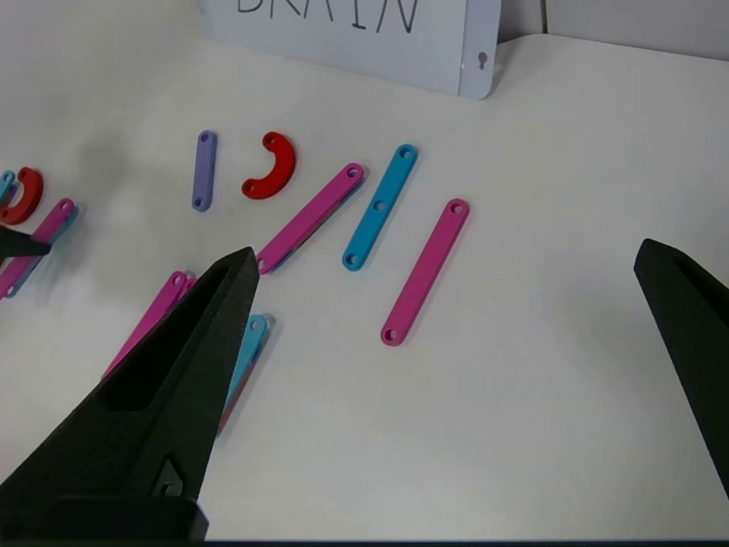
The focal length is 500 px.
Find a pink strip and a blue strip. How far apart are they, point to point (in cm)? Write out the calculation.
Pink strip: pixel (454, 215), depth ≈ 39.6 cm
Blue strip: pixel (403, 160), depth ≈ 42.3 cm
Offset in the image plane ≈ 6.5 cm
Depth offset = 42.3 - 39.6 = 2.7 cm
Distance = √(offset in the image plane² + depth offset²) = √(6.5² + 2.7²) = 7.0 cm
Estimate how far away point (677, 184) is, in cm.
35.5
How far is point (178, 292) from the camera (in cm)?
45.9
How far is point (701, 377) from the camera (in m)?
0.11
